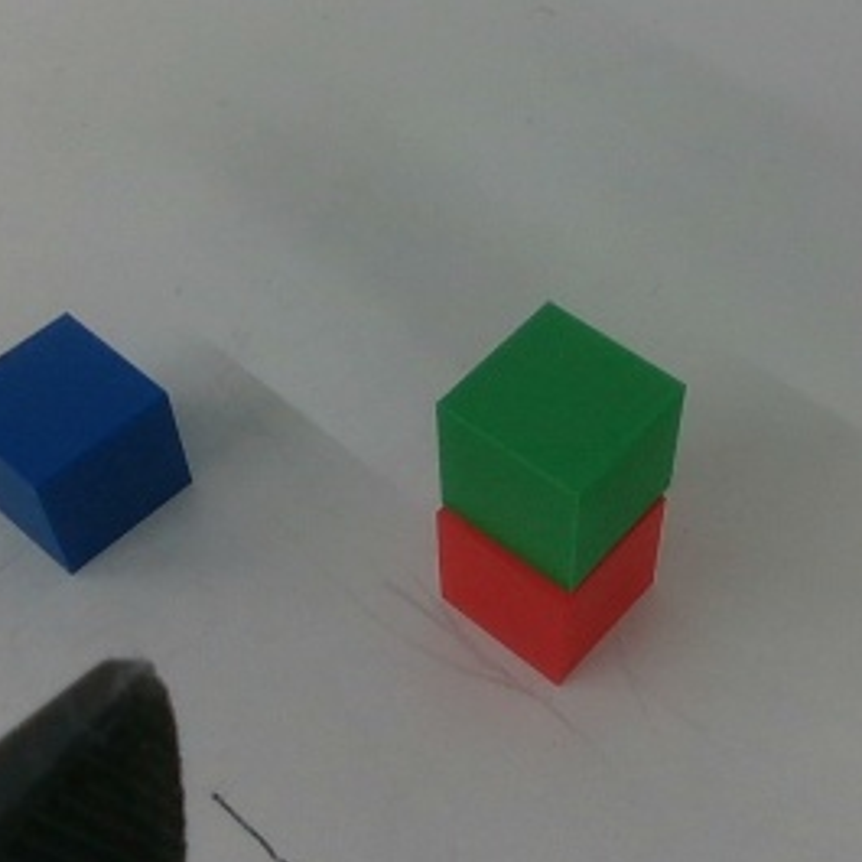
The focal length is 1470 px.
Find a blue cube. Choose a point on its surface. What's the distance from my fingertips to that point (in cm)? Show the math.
Where the fingertips would meet: pixel (635, 759), depth ≈ 11.9 cm
Blue cube: pixel (56, 417), depth ≈ 45.6 cm
Ahead = object depth − fingertip depth = 45.6 − 11.9 = 33.7 cm
Right of the fingertips ≈ -16.0 cm
Down from the fingertips ≈ -1.6 cm
Distance = √(ahead² + right² + down²) = √(33.7² + (-16.0)² + (-1.6)²) = 37.3 cm
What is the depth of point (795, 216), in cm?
60.0
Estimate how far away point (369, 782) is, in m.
0.450
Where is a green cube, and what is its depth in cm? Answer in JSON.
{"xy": [564, 414], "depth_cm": 40.0}
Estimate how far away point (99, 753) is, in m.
0.098
